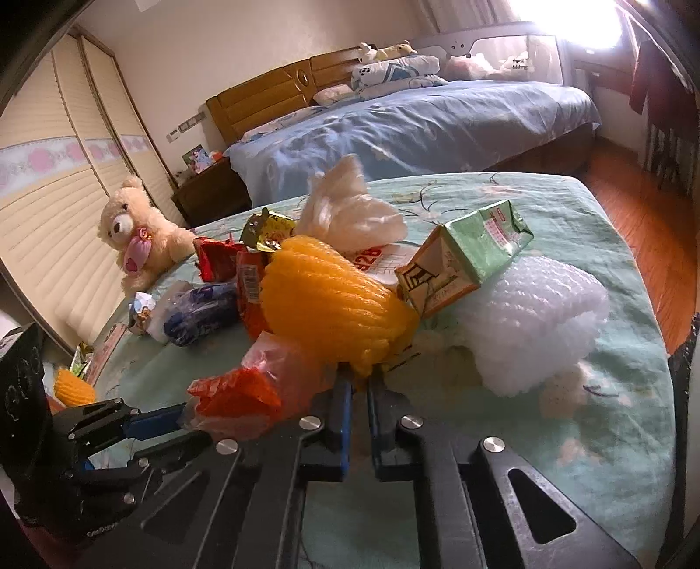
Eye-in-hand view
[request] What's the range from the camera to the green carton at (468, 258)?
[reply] The green carton at (468, 258) lies at roughly 110 millimeters from the camera.
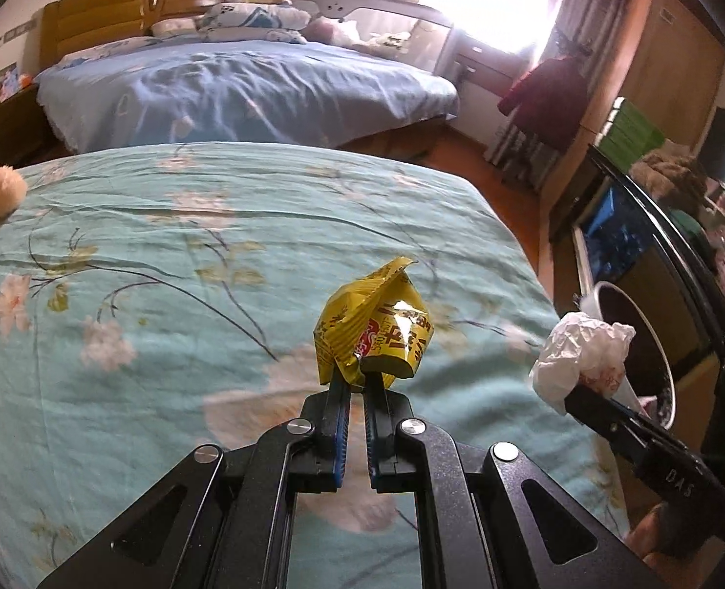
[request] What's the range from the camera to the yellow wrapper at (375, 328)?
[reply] The yellow wrapper at (375, 328) lies at roughly 103 millimeters from the camera.
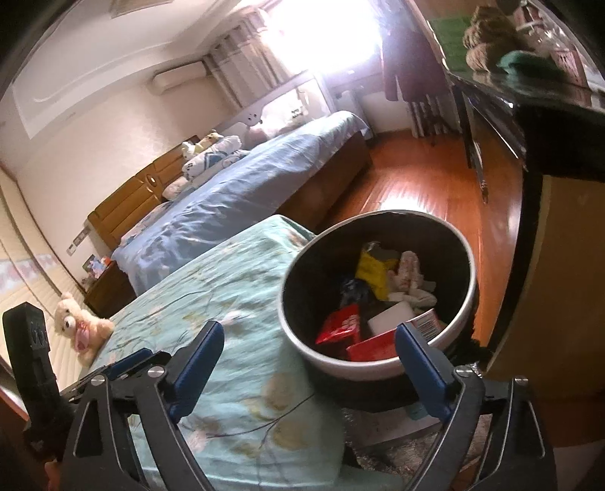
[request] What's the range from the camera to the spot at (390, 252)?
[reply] The spot at (390, 252) lies at roughly 287 millimeters from the camera.
